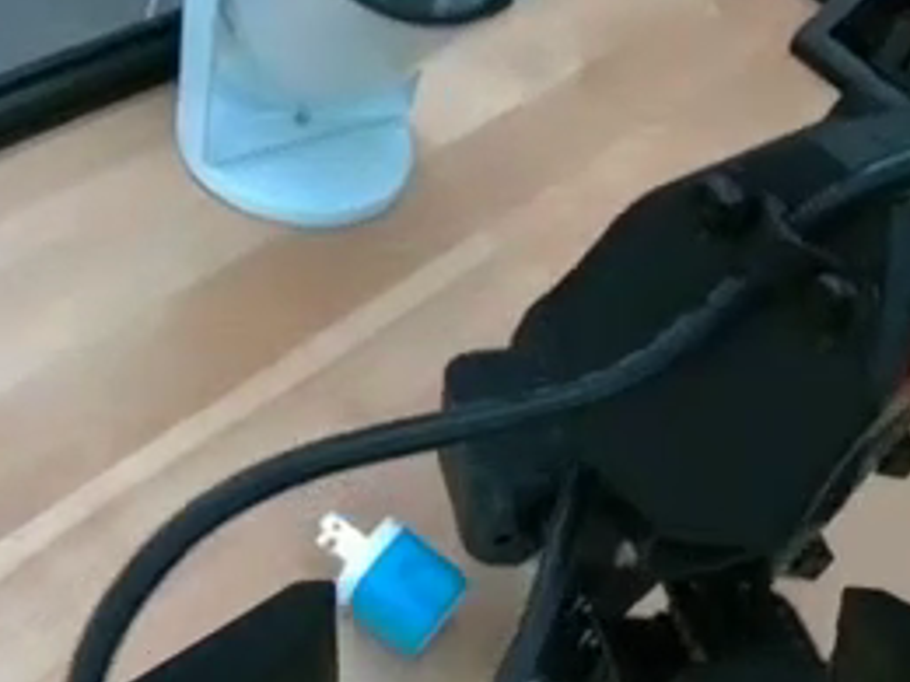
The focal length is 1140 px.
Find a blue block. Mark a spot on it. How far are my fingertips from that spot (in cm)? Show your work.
Where the fingertips would meet: pixel (581, 632), depth: about 11.0 cm
Blue block: pixel (404, 589), depth: about 36.0 cm
Forward = object depth - fingertip depth = 36.0 - 11.0 = 25.0 cm
Right of the fingertips: about -3.3 cm
Down from the fingertips: about 3.0 cm
Distance = sqrt(forward^2 + right^2 + down^2) = sqrt(25.0^2 + (-3.3)^2 + 3.0^2) = 25.4 cm
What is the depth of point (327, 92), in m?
0.45
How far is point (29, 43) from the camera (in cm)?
179.5
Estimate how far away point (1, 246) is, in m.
0.43
